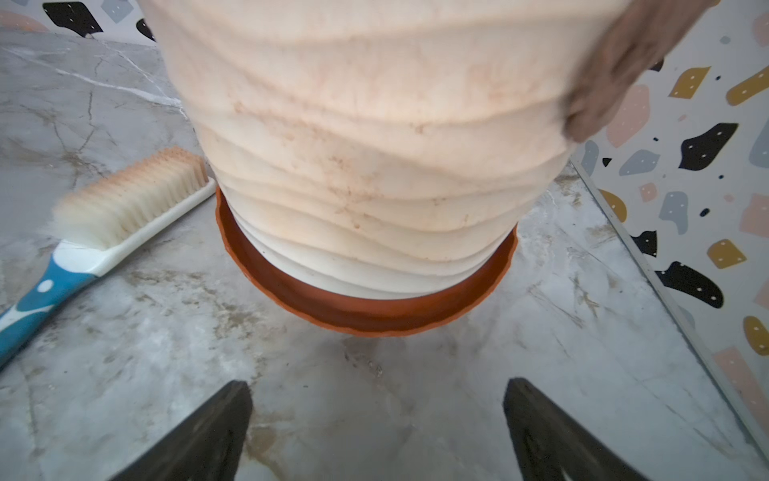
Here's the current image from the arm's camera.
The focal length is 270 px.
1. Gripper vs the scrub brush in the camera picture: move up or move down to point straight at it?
up
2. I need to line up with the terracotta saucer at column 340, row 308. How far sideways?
2.1 centimetres left
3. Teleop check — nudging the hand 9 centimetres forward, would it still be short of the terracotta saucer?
no
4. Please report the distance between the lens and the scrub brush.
15.0 centimetres
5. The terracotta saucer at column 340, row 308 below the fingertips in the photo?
no
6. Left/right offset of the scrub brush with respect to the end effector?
15.2 centimetres left
